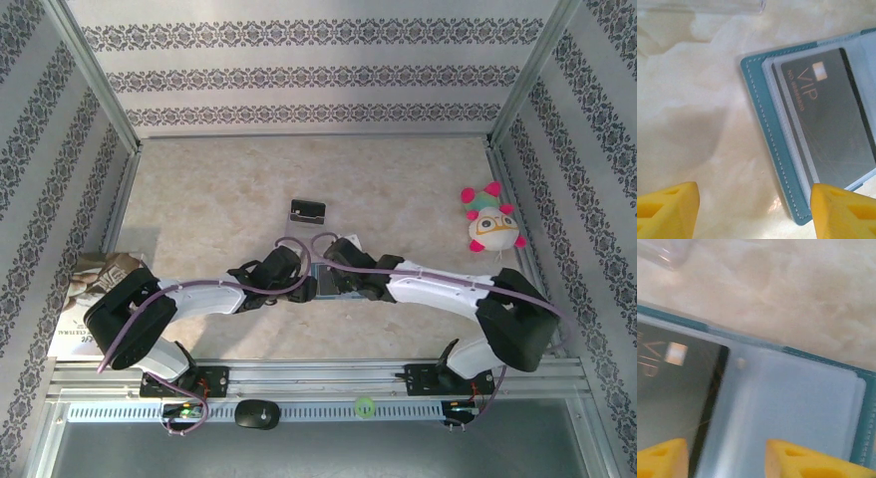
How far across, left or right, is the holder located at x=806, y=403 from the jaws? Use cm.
4.4 cm right
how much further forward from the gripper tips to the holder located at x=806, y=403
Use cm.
4.9 cm
